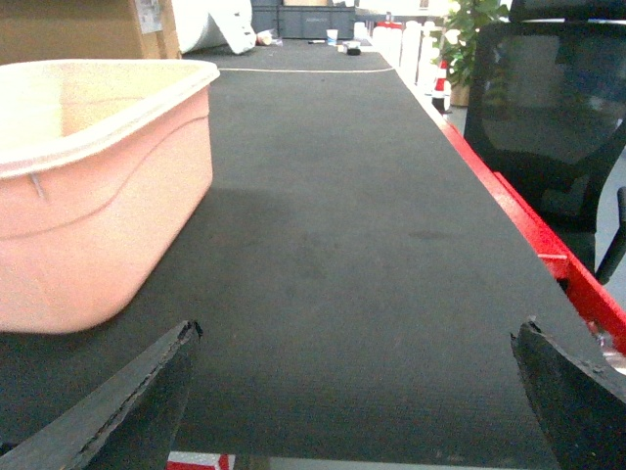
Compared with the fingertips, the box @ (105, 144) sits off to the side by 5.3 inches to the left.
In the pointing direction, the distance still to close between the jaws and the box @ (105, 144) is 5.6 inches.
